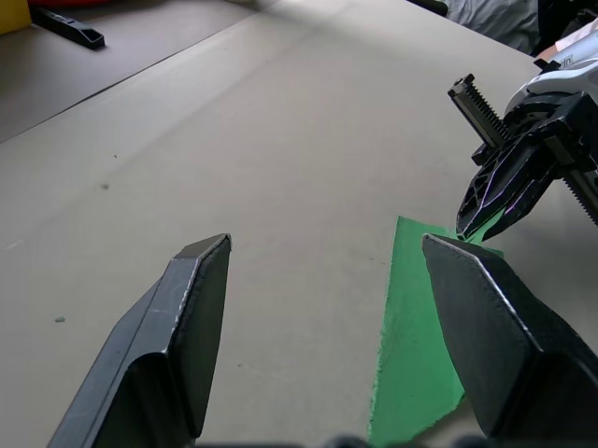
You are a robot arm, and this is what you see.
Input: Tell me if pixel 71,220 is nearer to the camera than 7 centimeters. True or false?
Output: False.
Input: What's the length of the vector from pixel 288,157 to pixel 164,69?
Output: Around 12.8 centimeters.
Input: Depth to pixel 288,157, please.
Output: Around 25.3 centimeters.
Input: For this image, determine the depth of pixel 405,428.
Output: Around 15.2 centimeters.
